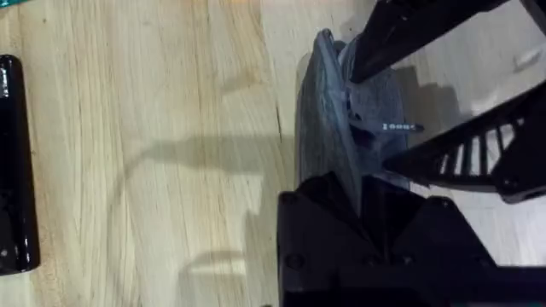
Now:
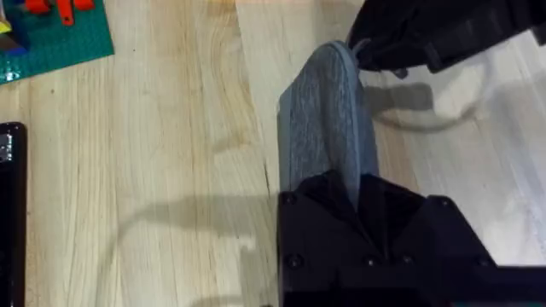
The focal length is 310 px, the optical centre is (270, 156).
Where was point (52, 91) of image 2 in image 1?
[44, 21]
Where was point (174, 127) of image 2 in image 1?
[179, 63]
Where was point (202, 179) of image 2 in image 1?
[210, 120]
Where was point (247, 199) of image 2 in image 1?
[258, 141]
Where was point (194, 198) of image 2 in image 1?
[201, 138]
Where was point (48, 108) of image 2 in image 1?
[41, 40]
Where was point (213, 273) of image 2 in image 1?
[223, 215]
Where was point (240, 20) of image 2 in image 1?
out of view
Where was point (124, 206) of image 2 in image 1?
[130, 147]
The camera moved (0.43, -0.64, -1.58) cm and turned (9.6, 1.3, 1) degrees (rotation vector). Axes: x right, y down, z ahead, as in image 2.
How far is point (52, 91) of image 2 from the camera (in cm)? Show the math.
In image 1: (44, 21)
Lens distortion: small
With the camera's turn undone = (44, 21) rotated by (-9.6, -1.3, -1) degrees = (44, 81)
Parallax in y = 81 - 91 = -10 px
Pixels from centre = 81 - 156 = -75 px
Depth = (focal length × move down - pixels from centre × move ahead) / parallax = (310 × (-0.64) - (-75) × (-1.58)) / (-10) = (-198.4 - 118.5) / (-10) = -316.9 / (-10) = 31.7 cm
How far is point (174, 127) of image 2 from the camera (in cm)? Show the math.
In image 1: (179, 63)
Lens distortion: small
With the camera's turn undone = (179, 63) rotated by (-9.6, -1.3, -1) degrees = (173, 119)
Parallax in y = 119 - 127 = -8 px, too small to triangulate
Estimated depth ≈ 29.9 cm
